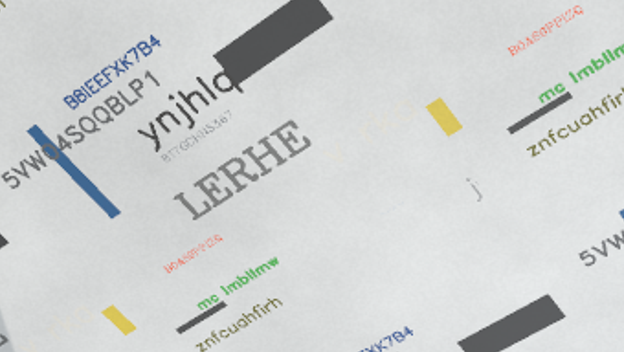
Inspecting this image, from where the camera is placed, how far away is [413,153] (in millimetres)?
246

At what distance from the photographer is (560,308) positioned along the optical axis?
26.6 cm

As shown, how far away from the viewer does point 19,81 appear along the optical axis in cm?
23.9

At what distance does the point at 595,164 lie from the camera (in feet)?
0.81

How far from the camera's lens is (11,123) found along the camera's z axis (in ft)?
0.80
